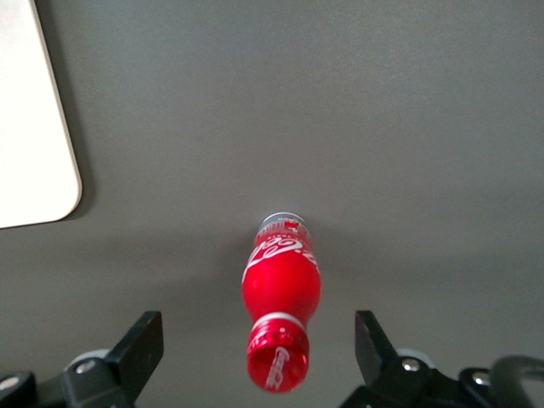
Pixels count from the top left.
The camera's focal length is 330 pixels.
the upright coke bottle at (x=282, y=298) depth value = 16 cm
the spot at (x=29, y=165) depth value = 29 cm
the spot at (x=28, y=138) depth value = 29 cm
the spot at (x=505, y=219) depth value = 30 cm
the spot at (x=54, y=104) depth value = 28 cm
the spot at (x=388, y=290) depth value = 32 cm
